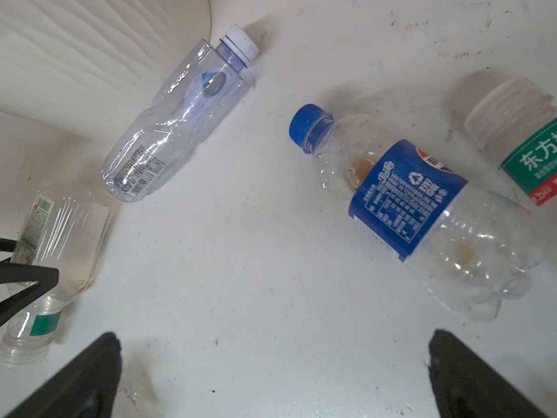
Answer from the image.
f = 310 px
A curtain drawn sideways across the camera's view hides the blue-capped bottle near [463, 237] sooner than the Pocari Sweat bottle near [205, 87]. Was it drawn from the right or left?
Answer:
right
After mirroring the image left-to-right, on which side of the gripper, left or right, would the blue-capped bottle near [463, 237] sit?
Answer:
left
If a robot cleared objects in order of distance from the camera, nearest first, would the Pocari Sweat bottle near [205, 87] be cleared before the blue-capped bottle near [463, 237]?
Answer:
no
